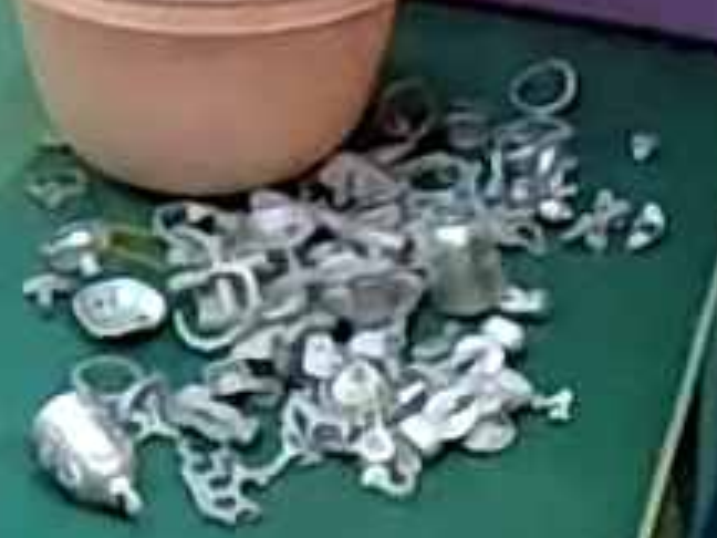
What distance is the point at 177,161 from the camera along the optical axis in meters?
0.61

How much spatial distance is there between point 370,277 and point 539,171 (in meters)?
0.09

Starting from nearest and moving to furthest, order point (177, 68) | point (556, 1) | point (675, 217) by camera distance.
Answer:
1. point (177, 68)
2. point (675, 217)
3. point (556, 1)

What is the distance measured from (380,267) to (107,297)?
0.08 m

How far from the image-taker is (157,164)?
2.004 feet

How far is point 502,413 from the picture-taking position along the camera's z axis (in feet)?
1.78

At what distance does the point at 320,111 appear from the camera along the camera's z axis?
0.61m

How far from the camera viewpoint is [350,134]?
64.3 cm

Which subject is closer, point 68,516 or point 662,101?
point 68,516

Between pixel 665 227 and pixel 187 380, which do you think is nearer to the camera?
pixel 187 380

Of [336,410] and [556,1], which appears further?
[556,1]

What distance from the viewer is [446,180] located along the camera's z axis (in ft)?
2.07

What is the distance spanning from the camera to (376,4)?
59.2 centimetres

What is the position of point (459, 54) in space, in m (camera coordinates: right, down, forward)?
(0.037, -0.079, 0.700)

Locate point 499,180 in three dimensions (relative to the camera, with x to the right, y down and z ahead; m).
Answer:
(0.047, -0.029, 0.633)

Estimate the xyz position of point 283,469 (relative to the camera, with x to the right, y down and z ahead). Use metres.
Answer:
(-0.021, 0.056, 0.528)

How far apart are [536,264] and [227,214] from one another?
3.97 inches

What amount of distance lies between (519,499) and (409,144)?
0.574ft

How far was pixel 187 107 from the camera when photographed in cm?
58.6

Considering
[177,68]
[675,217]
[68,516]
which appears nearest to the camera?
[68,516]

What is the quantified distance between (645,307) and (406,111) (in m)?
0.12

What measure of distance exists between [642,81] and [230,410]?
225 mm

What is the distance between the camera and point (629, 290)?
23.60 inches
